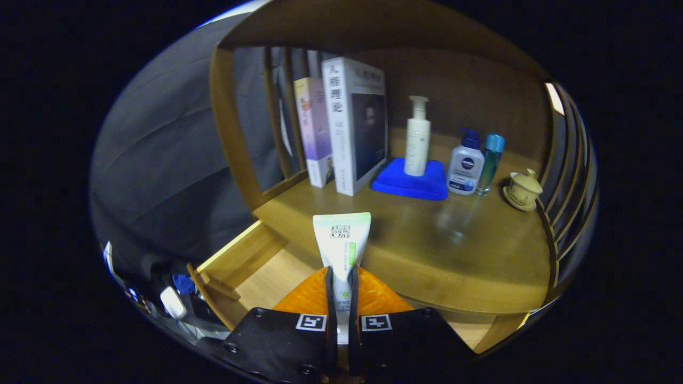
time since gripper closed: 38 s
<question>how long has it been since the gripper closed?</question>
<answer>It has been 38 s since the gripper closed.</answer>
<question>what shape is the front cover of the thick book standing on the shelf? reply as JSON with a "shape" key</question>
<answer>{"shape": "rectangular"}</answer>
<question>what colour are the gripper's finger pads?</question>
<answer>orange, with black parts</answer>
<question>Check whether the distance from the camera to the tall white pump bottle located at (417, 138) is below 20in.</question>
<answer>Yes</answer>
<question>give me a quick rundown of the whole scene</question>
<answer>A gripper with orange fingers is holding a tube in front of a wooden shelf. On the shelf are two upright books, a pump bottle on a folded blue cloth, two more bottles and a small lidded cup on a saucer. An open wooden drawer is visible below, and dark fabric hangs on the left.</answer>
